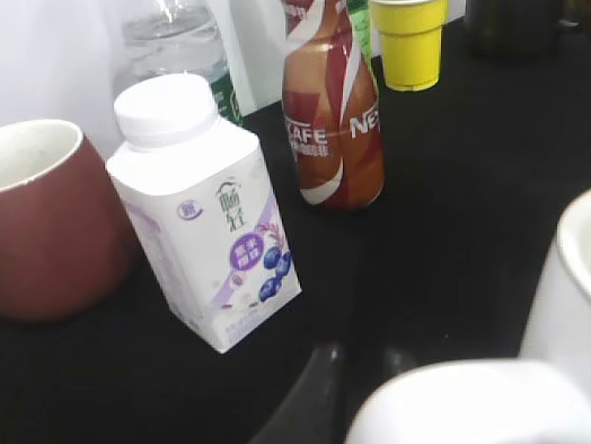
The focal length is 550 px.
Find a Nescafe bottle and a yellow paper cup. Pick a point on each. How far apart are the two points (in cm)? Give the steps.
Nescafe bottle: at (329, 99), depth ≈ 30.7 cm
Yellow paper cup: at (407, 31), depth ≈ 46.2 cm
Offset across the image ≈ 11.2 cm
Depth offset = 46.2 - 30.7 = 15.5 cm
Straight-line distance = √(offset across the image² + depth offset²) = √(11.2² + 15.5²) = 19.1 cm
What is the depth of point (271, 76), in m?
0.48
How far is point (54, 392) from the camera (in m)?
0.26
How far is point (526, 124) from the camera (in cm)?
40.8
